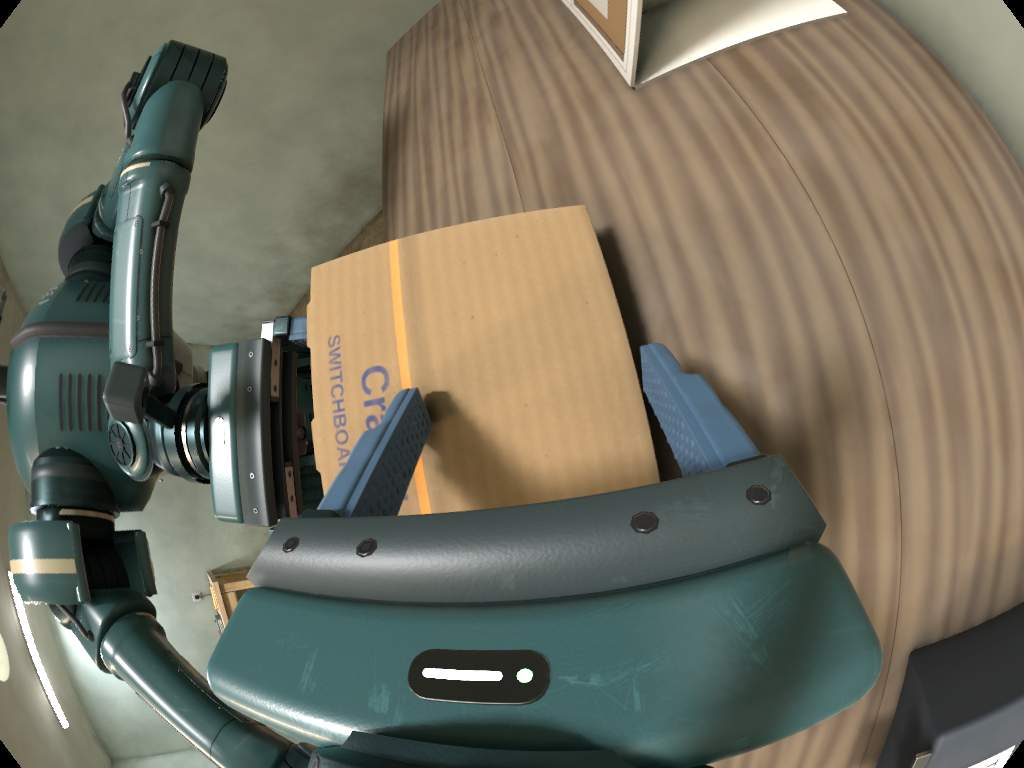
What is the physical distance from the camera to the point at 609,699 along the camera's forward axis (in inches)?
1.25

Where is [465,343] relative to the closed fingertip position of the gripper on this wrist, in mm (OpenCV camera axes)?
(-29, -20, 19)

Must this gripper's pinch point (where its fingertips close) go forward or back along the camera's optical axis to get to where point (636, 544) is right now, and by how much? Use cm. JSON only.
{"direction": "back", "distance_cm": 10.1}

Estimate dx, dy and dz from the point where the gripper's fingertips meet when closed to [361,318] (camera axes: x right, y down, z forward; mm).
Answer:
(-84, -35, 26)

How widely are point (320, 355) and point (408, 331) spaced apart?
0.166 feet

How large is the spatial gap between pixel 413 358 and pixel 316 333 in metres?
0.060

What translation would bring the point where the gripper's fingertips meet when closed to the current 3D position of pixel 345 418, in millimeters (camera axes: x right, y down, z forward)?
(-88, 15, 17)

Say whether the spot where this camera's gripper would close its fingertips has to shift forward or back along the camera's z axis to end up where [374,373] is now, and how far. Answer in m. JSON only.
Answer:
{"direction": "forward", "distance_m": 0.019}

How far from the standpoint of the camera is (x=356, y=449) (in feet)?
0.394

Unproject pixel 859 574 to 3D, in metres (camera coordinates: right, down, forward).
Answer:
(0.174, 0.095, 0.112)

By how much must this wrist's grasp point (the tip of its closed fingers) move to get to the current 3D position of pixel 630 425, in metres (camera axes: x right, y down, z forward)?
(0.045, 0.017, 0.009)

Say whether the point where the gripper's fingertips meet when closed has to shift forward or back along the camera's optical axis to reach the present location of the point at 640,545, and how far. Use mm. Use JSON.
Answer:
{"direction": "back", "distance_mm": 101}

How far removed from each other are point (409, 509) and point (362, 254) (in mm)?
135

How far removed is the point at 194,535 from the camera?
2295 mm

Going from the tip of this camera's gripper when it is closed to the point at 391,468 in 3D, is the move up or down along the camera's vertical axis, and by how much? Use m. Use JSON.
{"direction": "down", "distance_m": 0.027}

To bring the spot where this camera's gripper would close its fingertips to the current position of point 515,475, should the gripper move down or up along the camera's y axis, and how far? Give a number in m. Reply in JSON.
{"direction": "down", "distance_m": 0.038}

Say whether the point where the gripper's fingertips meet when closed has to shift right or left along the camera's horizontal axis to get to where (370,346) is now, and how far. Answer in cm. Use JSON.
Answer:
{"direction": "left", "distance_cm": 7.7}

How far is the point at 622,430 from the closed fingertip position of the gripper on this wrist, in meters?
0.047

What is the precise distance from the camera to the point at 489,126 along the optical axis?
0.281m

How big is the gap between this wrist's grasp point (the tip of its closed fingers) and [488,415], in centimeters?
2.5
